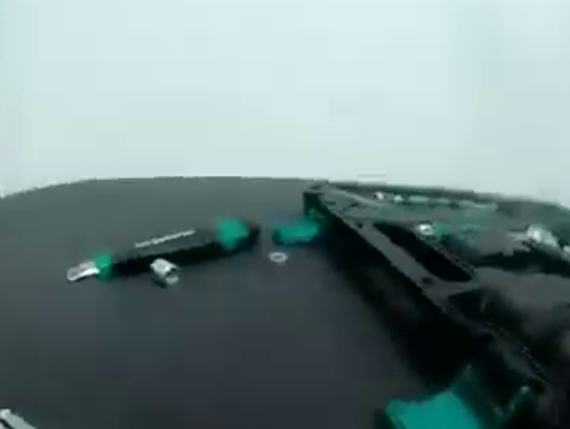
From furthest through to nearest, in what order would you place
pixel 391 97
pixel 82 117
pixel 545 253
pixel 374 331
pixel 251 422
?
pixel 391 97 → pixel 82 117 → pixel 545 253 → pixel 374 331 → pixel 251 422

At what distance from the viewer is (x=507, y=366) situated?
130 mm

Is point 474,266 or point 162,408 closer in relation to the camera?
point 162,408

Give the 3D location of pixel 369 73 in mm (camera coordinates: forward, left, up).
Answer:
(623, -150, 245)

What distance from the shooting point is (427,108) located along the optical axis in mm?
657

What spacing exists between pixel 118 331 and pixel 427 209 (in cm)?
29.7

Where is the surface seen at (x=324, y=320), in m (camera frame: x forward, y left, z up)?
(0.218, -0.024, -0.061)

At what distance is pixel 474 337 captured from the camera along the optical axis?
0.494 ft

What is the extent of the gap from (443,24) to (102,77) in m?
0.603

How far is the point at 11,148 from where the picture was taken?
535 millimetres

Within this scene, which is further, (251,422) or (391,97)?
(391,97)

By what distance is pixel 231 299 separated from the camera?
236mm

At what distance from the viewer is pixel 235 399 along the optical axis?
15.1 cm

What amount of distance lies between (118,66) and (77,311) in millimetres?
471

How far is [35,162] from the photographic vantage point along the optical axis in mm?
552

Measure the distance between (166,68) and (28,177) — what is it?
30.0 cm

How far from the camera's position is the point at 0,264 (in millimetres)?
255

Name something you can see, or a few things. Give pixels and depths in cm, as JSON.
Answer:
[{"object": "open black plastic toolbox", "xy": [521, 293], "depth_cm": 19.6}, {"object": "loose green plastic block", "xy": [440, 426], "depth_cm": 13.1}]
